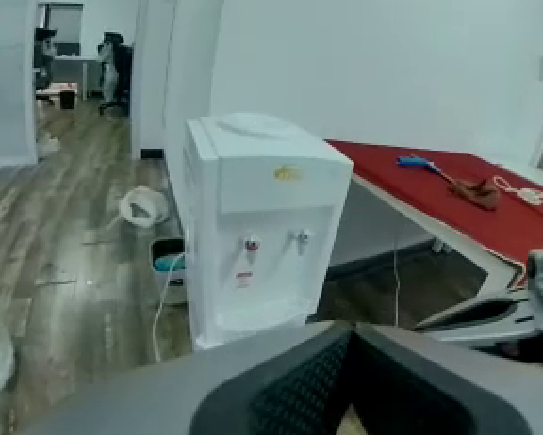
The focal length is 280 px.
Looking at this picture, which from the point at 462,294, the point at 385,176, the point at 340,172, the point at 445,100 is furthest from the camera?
the point at 462,294

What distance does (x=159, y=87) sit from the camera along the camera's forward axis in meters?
2.364

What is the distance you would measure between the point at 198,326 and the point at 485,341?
0.610 meters

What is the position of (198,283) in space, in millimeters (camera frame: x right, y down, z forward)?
(-144, 128, 568)

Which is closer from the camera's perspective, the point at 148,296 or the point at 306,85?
the point at 306,85

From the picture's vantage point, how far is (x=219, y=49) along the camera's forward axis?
75.4 centimetres

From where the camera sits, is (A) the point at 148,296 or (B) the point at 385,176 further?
(A) the point at 148,296

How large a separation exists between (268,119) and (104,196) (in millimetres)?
1734

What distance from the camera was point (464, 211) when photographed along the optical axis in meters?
0.604

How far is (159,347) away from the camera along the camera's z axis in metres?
1.040

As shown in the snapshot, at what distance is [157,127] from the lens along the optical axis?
2.521m

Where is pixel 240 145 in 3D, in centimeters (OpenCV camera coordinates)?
(-5.5, -12.1, 48.5)

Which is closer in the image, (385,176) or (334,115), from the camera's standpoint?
(385,176)

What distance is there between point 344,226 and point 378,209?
21.1 cm

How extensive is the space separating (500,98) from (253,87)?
5.074ft

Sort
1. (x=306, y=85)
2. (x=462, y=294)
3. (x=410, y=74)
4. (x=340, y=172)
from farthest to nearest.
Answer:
(x=462, y=294), (x=410, y=74), (x=306, y=85), (x=340, y=172)

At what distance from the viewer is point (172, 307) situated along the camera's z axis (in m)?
1.209

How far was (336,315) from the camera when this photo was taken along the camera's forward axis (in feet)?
4.076

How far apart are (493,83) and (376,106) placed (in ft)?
3.033

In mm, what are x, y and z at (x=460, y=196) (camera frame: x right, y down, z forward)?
(536, -57, 692)

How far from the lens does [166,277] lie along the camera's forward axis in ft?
3.724

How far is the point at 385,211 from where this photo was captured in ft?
4.497

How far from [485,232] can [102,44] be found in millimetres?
4841
